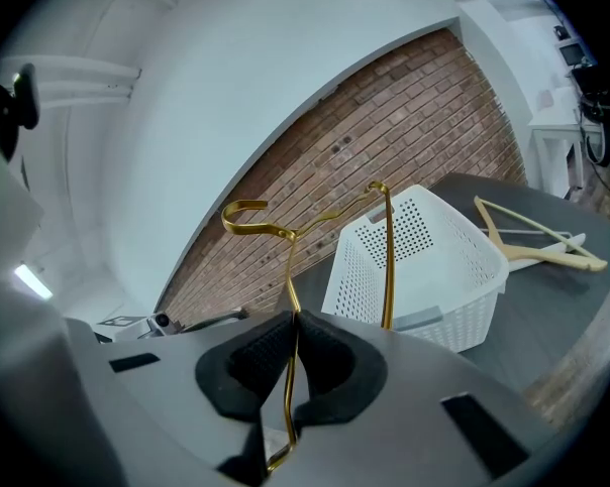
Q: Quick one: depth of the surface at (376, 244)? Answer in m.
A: ~0.469 meters
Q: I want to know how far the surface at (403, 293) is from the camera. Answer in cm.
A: ~39.9 centimeters
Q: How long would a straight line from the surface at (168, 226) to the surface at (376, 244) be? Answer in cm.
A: ~130.5 centimeters
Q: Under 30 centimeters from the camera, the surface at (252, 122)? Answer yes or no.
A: no
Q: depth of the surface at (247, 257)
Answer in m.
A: ~1.038 meters
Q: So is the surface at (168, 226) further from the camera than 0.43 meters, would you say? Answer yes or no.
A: yes
